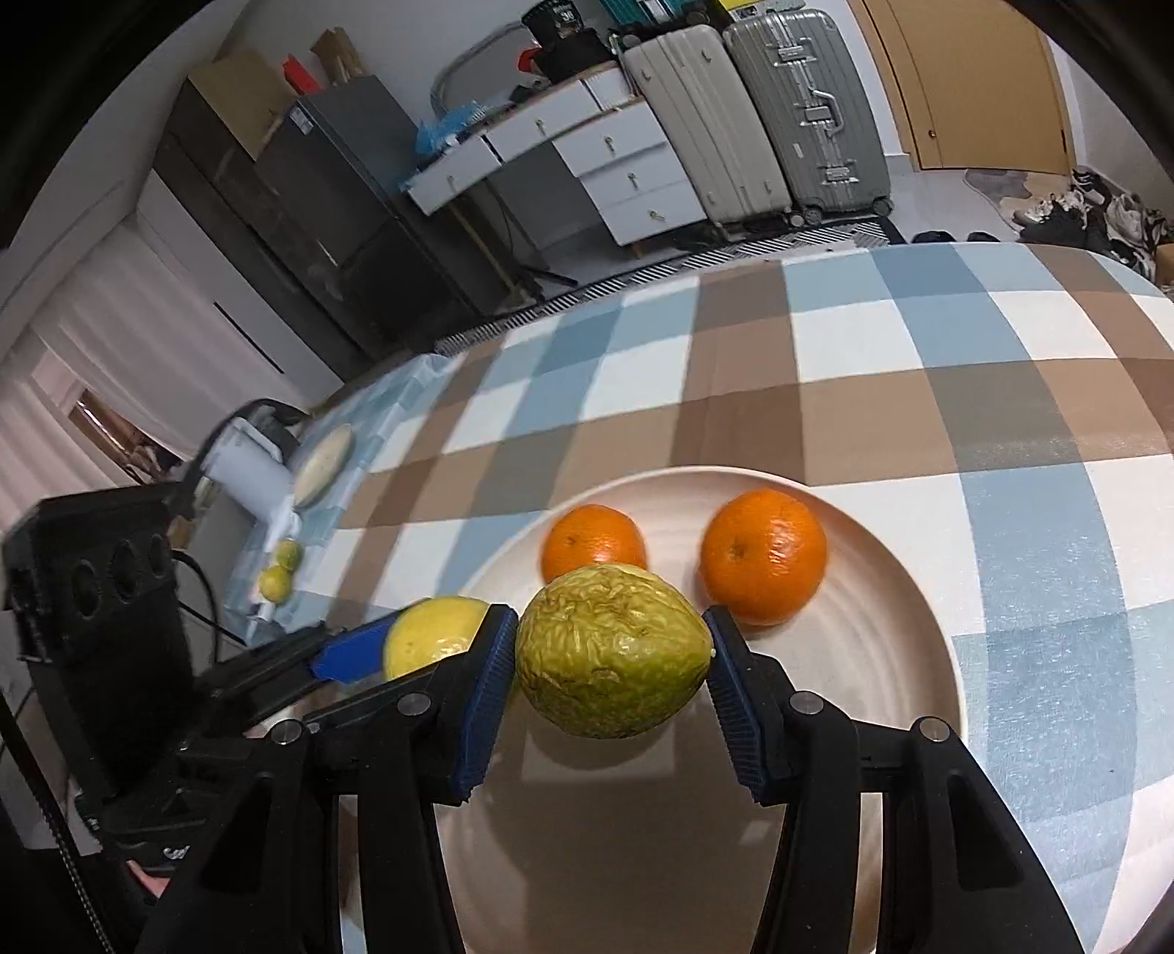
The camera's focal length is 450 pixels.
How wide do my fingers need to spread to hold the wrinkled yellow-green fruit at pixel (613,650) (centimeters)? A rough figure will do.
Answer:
4cm
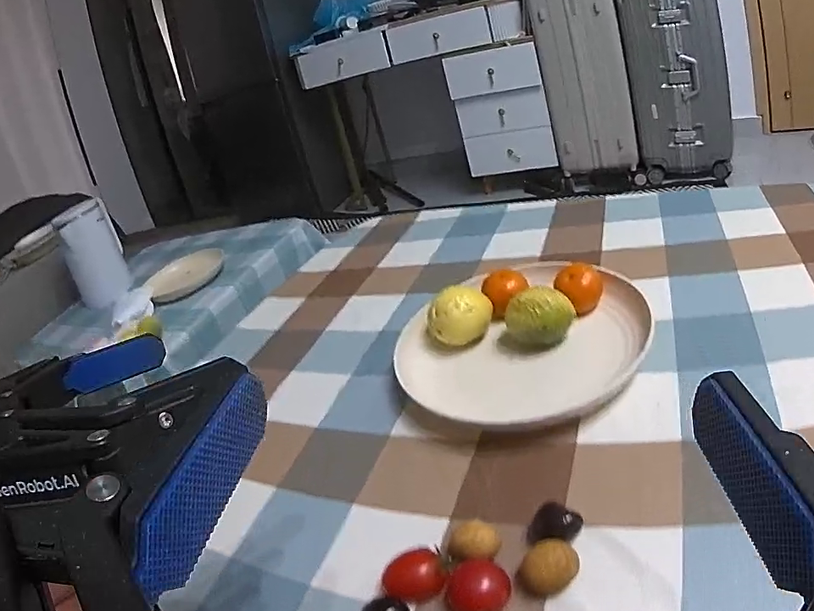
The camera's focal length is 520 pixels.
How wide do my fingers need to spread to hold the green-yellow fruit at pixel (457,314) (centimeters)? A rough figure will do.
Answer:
5cm
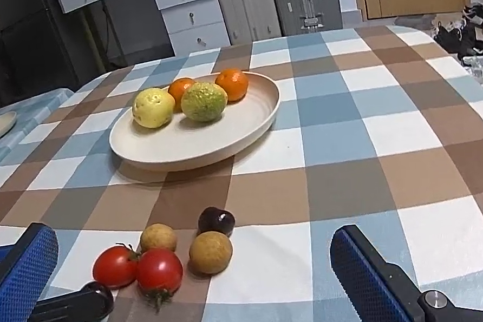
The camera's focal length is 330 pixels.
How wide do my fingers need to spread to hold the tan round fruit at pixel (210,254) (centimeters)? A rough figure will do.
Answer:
3cm
